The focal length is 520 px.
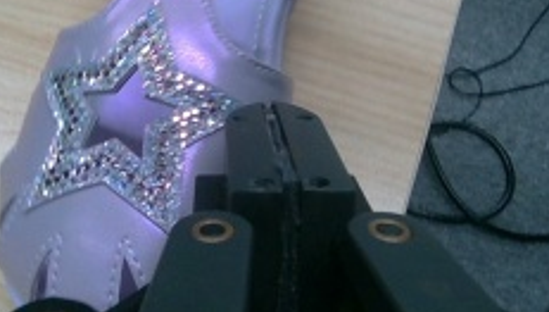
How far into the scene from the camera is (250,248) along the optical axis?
6.9 cm

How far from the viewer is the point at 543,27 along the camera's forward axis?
100.9cm

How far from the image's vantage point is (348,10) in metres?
0.18

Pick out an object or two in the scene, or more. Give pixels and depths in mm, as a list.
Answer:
- purple sandal [124,103]: 126 mm

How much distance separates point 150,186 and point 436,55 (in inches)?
4.55

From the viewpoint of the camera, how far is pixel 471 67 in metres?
0.96

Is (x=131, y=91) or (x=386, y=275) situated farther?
(x=131, y=91)

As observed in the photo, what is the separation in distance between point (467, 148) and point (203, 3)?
0.82m

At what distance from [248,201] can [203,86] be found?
43mm

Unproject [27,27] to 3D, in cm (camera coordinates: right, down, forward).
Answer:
(-8.9, -4.6, 17.4)

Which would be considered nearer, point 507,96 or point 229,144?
point 229,144

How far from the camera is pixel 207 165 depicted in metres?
0.11

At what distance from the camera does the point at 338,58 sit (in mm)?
175

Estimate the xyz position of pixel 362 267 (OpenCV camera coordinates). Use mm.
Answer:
(11, 14, 70)

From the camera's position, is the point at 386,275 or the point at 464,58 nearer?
the point at 386,275

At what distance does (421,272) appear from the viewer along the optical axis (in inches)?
2.63

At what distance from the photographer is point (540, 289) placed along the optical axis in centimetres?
79.1
